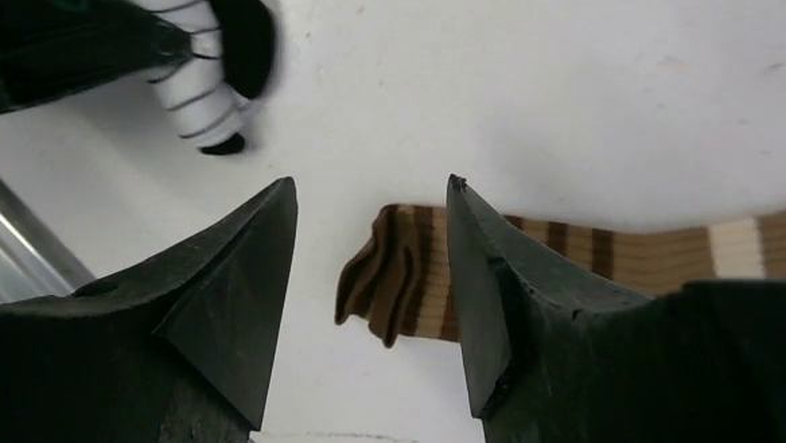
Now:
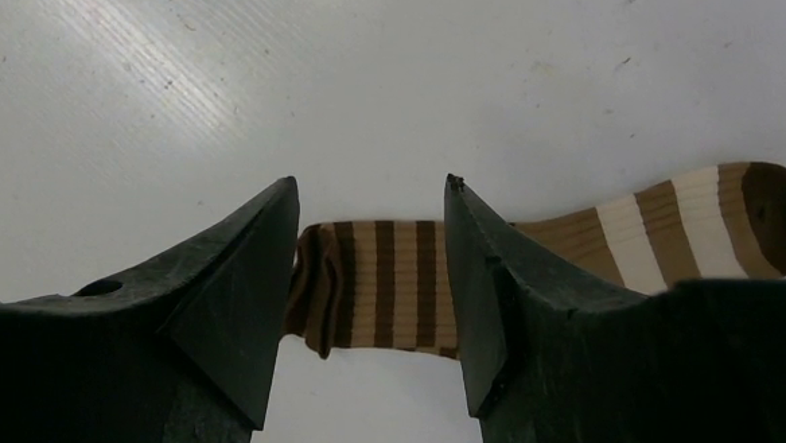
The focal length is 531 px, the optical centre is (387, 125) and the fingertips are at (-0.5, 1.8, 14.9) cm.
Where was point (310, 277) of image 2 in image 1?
[383, 261]
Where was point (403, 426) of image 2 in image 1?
[458, 420]
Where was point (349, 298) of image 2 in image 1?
[420, 286]
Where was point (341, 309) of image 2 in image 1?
[413, 297]
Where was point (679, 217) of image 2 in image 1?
out of view
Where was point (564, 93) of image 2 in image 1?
[695, 95]
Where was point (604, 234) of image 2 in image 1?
[713, 258]
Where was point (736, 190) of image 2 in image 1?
out of view
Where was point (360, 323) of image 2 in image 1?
[429, 313]
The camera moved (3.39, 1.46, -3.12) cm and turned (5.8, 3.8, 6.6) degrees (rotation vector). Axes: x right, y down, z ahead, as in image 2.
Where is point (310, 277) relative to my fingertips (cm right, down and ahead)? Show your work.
Match in image 1: (383, 261)
Lens distortion: small
Without the rotation = (383, 261) rotated by (-5.8, -3.8, -6.6) degrees = (366, 322)
Shift in x = 366 - 310 = 56 px
Pixels from centre = 366 - 387 = -21 px
Depth = (focal length * move right - pixels from centre * move ahead) / shift = (531 * 3.39 - (-21) * (-3.12)) / 56 = (1800.09 - 65.52) / 56 = 1734.57 / 56 = 31.0 cm
Right of the camera = (x - centre x) * depth / focal length = (310 - 387) * 31.0 / 531 = -4.5 cm
Down from the camera = (y - centre y) * depth / focal length = (277 - 125) * 31.0 / 531 = 8.9 cm
Offset = (right, down, depth) - fingertips = (-4.5, 8.9, 31.0) - (-0.5, 1.8, 14.9) = (-4.0, 7.1, 16.1) cm
Between the fingers? no
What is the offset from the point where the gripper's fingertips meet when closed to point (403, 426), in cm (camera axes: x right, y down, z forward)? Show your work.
Match in image 1: (458, 420)
Lens distortion: small
Without the rotation = (458, 420) rotated by (-5.8, -3.8, -6.6) degrees = (464, 483)
Shift in x = 464 - 403 = 61 px
Pixels from centre = 464 - 387 = 77 px
Depth = (focal length * move right - pixels from centre * move ahead) / shift = (531 * 3.39 - 77 * (-3.12)) / 61 = (1800.09 - (-240.24)) / 61 = 2040.33 / 61 = 33.4 cm
Right of the camera: about 1.0 cm
Down from the camera: about 19.1 cm
Offset = (right, down, depth) - fingertips = (1.0, 19.1, 33.4) - (-0.5, 1.8, 14.9) = (1.5, 17.3, 18.5) cm
Between the fingers? no
